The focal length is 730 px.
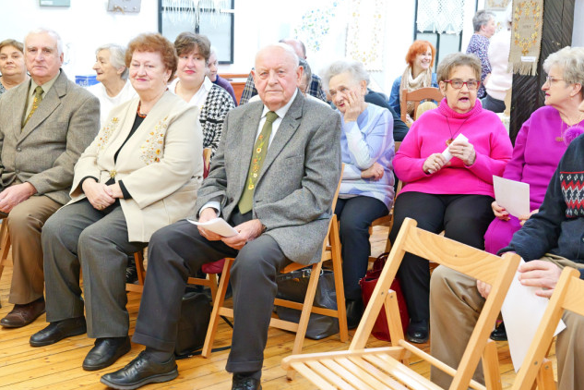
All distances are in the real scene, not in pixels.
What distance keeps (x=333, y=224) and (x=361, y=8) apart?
17.2ft

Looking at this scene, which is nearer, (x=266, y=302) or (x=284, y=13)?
(x=266, y=302)

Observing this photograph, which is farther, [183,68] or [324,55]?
[324,55]

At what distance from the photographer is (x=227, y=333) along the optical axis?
3.64 meters

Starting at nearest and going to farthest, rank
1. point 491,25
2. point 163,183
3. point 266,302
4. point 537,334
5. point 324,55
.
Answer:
point 537,334 → point 266,302 → point 163,183 → point 491,25 → point 324,55

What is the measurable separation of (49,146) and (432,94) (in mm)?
2714

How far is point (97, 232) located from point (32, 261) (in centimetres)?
58

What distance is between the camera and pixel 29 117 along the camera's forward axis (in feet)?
12.8

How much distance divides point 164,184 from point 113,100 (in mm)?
1456

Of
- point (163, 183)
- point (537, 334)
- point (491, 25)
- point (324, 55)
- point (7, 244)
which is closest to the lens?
point (537, 334)

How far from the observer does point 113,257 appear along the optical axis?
3.24 m

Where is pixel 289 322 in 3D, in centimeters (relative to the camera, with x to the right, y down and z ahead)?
(-1, 60, 345)

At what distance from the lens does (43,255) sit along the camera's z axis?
3.45 m

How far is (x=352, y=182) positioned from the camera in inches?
152

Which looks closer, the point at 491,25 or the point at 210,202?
the point at 210,202

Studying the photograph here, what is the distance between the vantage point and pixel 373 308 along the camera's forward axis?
2.25 metres

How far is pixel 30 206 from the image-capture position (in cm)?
358

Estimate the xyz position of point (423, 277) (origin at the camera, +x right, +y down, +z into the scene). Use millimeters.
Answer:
(631, 398, 3525)

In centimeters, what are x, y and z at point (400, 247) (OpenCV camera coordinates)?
(34, 16, 227)

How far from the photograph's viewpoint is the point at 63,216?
344cm

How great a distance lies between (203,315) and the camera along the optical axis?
3403 millimetres

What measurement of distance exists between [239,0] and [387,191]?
4.08 metres

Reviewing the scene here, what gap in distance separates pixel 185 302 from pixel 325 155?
94 centimetres
